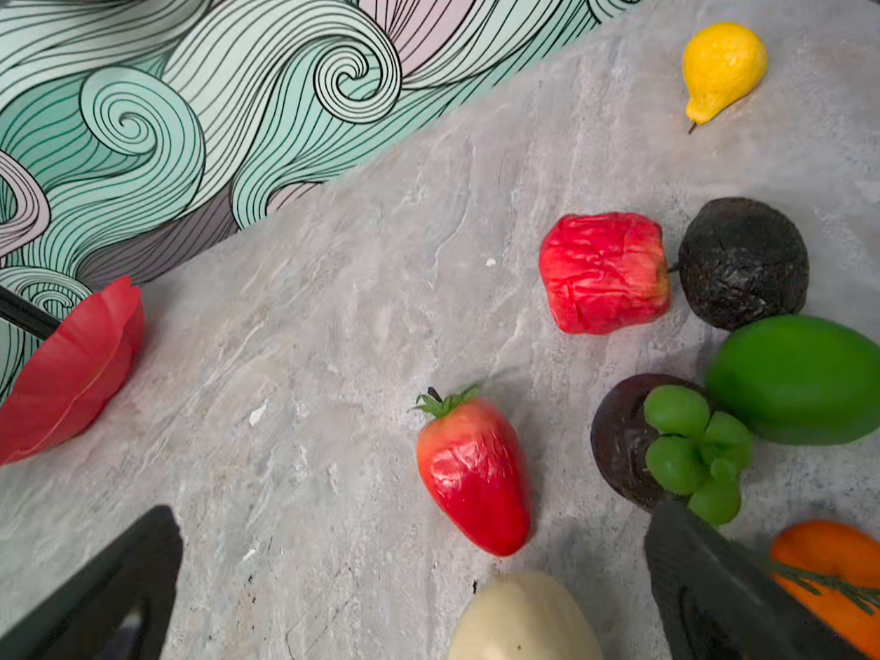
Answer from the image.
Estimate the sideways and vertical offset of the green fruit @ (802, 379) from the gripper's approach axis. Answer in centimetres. Right: 16.1 centimetres / down: 4.0 centimetres
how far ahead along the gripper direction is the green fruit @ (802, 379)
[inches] 3.5 inches
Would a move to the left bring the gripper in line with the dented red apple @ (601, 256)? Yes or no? No
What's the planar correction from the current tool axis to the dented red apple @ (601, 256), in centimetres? Right: 10.7 centimetres / down: 2.8 centimetres
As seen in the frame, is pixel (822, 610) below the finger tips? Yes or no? Yes
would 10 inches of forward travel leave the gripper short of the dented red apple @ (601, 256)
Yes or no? No
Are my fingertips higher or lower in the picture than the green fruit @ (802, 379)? Lower
